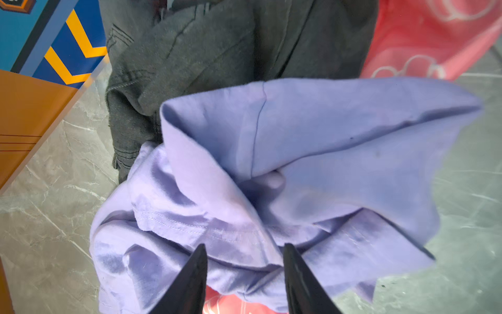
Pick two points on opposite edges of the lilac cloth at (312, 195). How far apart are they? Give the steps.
Real size ≈ 34.7 cm
Edge pixels: (109, 197), (431, 194)
Size in pixels = √((431 - 109)² + (197 - 194)²) = 322 px
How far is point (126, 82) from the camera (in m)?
0.15
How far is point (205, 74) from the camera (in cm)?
11.5
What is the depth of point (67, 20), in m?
0.29
